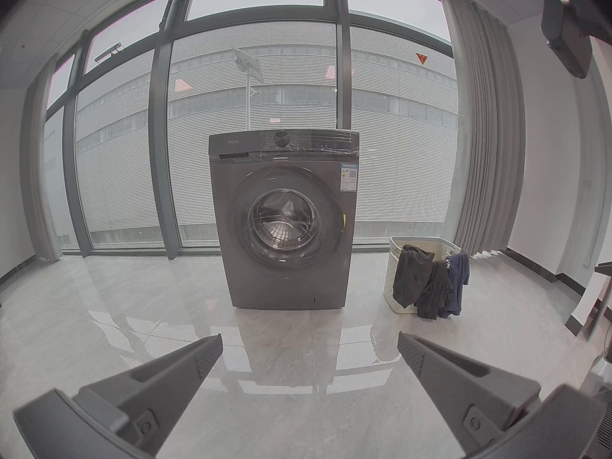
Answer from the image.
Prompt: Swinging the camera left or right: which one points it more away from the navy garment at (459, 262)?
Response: Left

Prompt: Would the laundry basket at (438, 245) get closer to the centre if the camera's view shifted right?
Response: Yes

